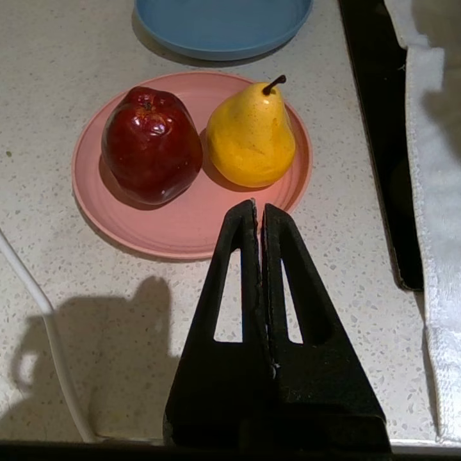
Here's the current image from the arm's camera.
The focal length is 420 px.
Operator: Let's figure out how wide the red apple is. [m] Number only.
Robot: 0.068
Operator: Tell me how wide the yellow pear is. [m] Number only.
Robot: 0.066
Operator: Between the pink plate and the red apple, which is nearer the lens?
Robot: red apple
